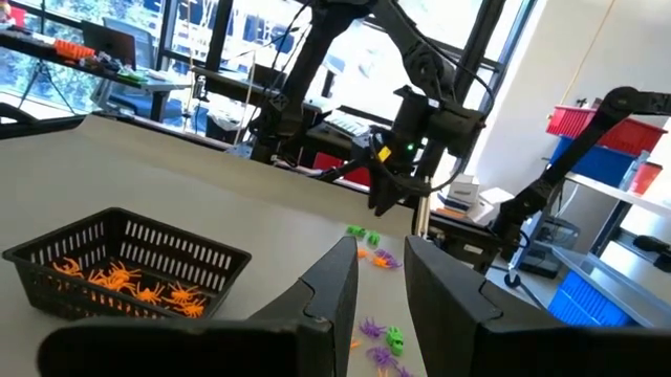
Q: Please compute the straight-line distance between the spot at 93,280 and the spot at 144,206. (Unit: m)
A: approx. 0.180 meters
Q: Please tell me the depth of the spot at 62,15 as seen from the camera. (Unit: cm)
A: approx. 299.8 centimeters
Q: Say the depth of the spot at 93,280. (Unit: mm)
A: approx. 310 millimeters
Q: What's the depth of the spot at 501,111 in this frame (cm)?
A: approx. 299.5 centimeters
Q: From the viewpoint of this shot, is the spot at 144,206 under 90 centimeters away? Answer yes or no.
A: yes
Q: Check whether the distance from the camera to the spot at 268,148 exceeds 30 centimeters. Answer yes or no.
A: yes
